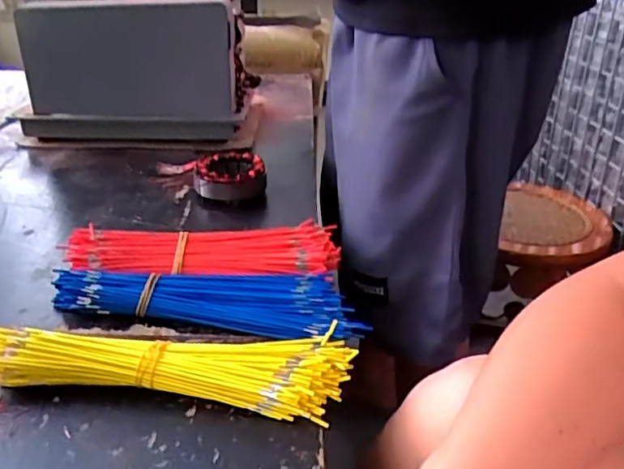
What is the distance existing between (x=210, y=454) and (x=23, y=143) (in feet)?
2.211

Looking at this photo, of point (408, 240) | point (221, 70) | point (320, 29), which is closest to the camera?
point (408, 240)

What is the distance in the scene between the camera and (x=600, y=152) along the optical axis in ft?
3.651

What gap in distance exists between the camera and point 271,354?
16.71 inches

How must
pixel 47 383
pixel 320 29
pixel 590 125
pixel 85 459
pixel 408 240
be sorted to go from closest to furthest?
pixel 85 459, pixel 47 383, pixel 408 240, pixel 590 125, pixel 320 29

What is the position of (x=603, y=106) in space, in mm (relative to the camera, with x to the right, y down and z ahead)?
(554, -243, 1100)

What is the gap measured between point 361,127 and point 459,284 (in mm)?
202

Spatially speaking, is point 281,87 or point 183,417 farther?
point 281,87

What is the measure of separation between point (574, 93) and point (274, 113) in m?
0.634

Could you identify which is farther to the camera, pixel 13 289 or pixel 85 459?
pixel 13 289

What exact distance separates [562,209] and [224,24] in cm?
72.8

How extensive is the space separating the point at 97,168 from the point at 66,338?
0.414 meters

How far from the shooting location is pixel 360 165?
2.125ft

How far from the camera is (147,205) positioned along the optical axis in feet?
2.222

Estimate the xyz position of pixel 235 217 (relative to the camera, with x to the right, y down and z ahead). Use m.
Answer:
(-0.091, -0.020, 0.687)

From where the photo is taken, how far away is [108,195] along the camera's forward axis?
716 millimetres

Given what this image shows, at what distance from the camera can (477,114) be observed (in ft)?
1.893

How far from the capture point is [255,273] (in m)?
0.530

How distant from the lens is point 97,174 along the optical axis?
0.772 metres

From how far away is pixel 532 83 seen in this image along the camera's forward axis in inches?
23.47

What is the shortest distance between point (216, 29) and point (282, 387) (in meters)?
0.575

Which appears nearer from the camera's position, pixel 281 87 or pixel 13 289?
pixel 13 289

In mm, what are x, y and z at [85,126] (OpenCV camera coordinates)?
(-340, -161, 868)
